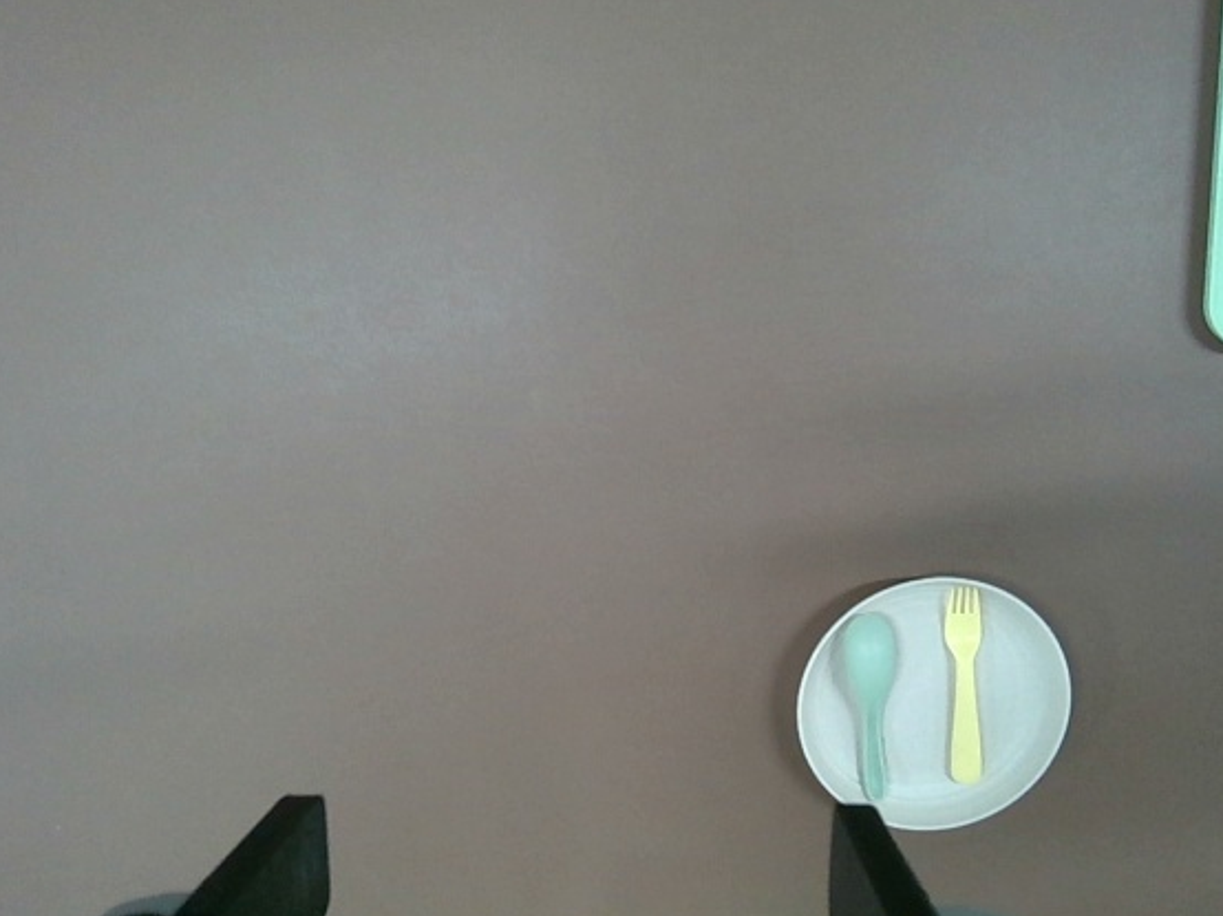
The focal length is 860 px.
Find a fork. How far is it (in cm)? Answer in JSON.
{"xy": [963, 601], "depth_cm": 62.1}
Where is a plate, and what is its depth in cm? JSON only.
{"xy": [1021, 667], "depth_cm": 63.3}
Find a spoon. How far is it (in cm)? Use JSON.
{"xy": [870, 638], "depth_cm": 62.4}
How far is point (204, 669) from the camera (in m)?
0.657
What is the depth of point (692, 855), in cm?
67.8
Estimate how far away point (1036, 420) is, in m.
0.601
